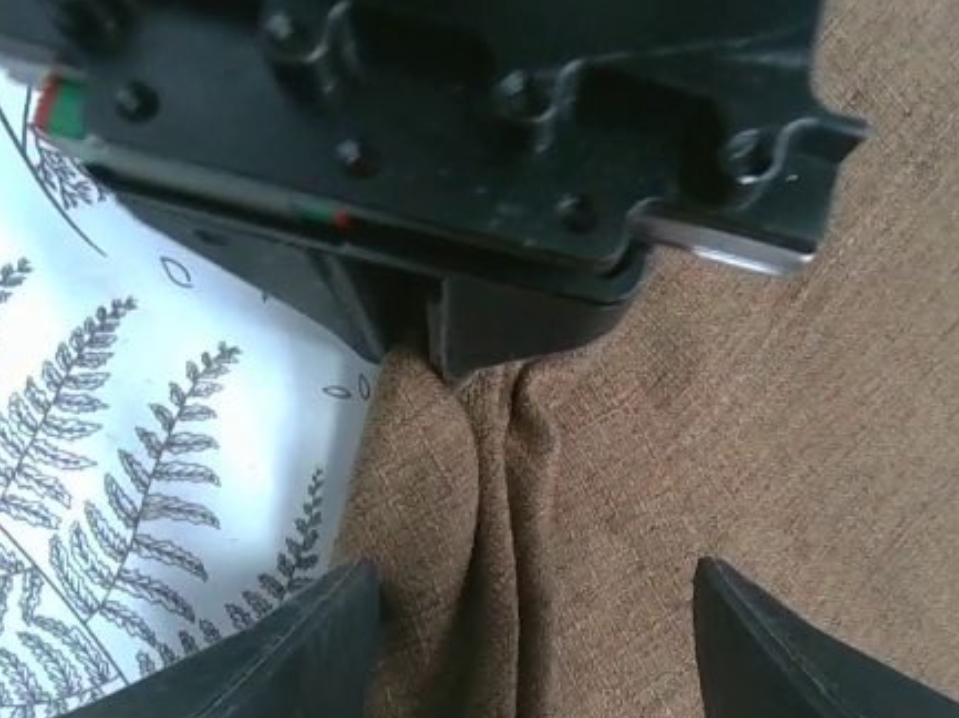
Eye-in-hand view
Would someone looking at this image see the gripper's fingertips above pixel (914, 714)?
Yes.
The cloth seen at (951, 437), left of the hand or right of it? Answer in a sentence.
Pretty sure it's right.
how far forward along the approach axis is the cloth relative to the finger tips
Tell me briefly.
Around 7.4 centimetres forward.
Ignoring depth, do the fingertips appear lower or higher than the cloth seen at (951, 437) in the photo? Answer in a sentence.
The fingertips are lower in the photo.
